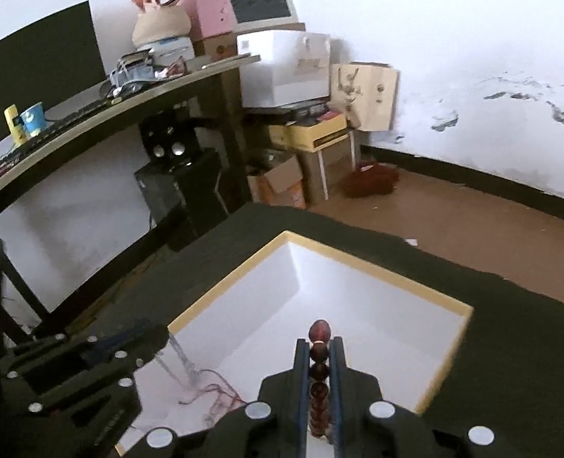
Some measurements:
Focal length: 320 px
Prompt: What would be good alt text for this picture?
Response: A black robot gripper holds a strand of beads over an open white box in a cluttered room.

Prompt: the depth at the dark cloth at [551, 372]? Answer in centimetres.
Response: 25.2 cm

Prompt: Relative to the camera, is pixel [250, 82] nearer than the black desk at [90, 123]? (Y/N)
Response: N

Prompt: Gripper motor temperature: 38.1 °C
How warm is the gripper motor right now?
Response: The gripper motor is at 38.1 °C.

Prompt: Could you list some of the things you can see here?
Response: Beads, open white box, gripper, desk, cardboard boxes, dark screen

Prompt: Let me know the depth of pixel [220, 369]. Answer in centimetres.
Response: 37.5 cm

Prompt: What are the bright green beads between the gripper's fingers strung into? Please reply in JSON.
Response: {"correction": "The beads are dark reddish-brown, not bright green", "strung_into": "a strand, seen hanging between the fingers"}

